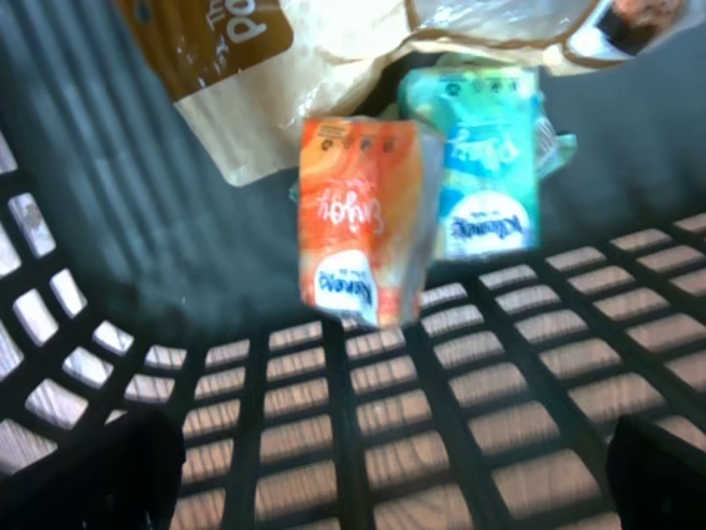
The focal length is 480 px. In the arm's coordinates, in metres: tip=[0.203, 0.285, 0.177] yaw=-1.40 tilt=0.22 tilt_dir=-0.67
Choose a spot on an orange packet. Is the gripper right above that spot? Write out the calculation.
Orange packet: pixel (369, 161)
Where the gripper would land: (349, 285)
Error right in the picture ≈ 0.008 m
Error up in the picture ≈ 0.045 m
Picture right, in the arm's axes = (cos(yaw), sin(yaw)) = (cos(-1.40), sin(-1.40)) = (0.170, -0.985)
Picture up, in the arm's axes = (-sin(yaw), cos(yaw)) = (0.985, 0.170)
Move = error right · picture right + error up · picture up = 0.008 · (0.170, -0.985) + 0.045 · (0.985, 0.170) = (0.046, 0.000) m
Goal = tip + move = (0.203, 0.285) + (0.046, 0.000) = (0.249, 0.285) m
Distance to move = √(0.046² + 0.000²) = 0.046 m
Lined up (within 0.02 m)? 0.046 ≥ 0.02, so no
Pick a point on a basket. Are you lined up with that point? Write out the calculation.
Basket: pixel (674, 318)
Where the gripper would land: (349, 285)
Error right in the picture ≈ 0.125 m
Error up in the picture ≈ -0.015 m
Picture right, in the arm's axes = (cos(yaw), sin(yaw)) = (cos(-1.40), sin(-1.40)) = (0.170, -0.985)
Picture up, in the arm's axes = (-sin(yaw), cos(yaw)) = (0.985, 0.170)
Move = error right · picture right + error up · picture up = 0.125 · (0.170, -0.985) + (-0.015) · (0.985, 0.170) = (0.006, -0.126) m
Goal = tip + move = (0.203, 0.285) + (0.006, -0.126) = (0.209, 0.159) m
Distance to move = √(0.006² + (-0.126)²) = 0.126 m
Lined up (within 0.02 m)? 0.126 ≥ 0.02, so no
